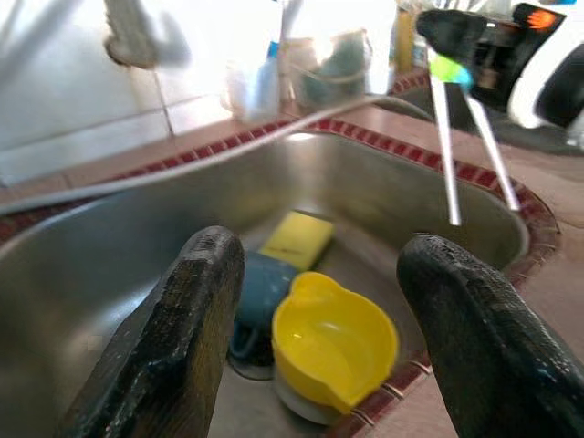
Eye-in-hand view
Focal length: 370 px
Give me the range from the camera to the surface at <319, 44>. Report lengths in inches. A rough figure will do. 17 in
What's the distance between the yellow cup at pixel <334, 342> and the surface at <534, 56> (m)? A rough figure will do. 0.27 m
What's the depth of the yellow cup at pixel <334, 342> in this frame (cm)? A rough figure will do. 34 cm
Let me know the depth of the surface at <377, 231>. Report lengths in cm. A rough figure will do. 47 cm
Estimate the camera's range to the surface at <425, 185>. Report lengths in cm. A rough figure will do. 38 cm
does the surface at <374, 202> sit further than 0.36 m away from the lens Yes
